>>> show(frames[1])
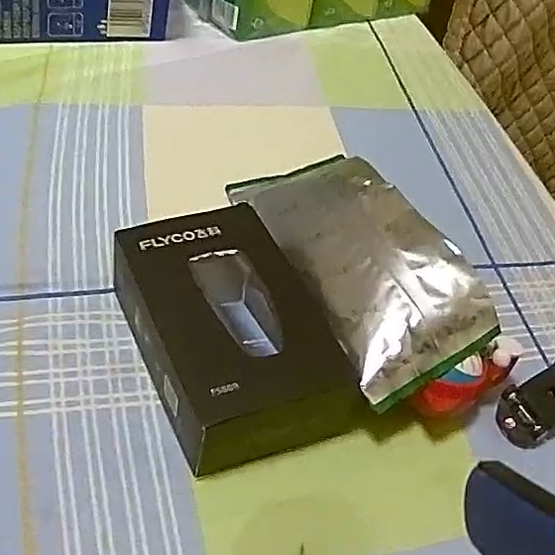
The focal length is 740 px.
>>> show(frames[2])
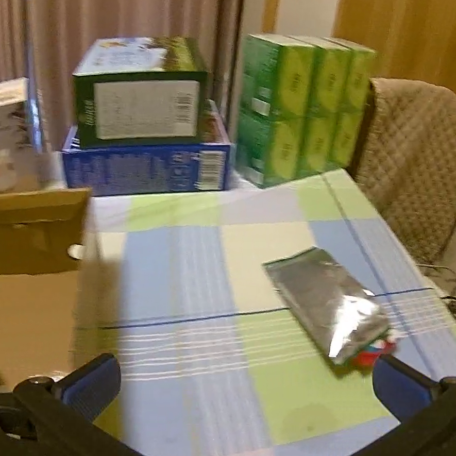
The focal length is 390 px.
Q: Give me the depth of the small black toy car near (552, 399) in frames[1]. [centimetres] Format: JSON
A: {"answer_cm": 37}
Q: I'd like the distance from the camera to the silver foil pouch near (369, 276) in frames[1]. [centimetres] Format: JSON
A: {"answer_cm": 37}
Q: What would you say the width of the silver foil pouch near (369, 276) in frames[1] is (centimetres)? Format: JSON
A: {"answer_cm": 7}
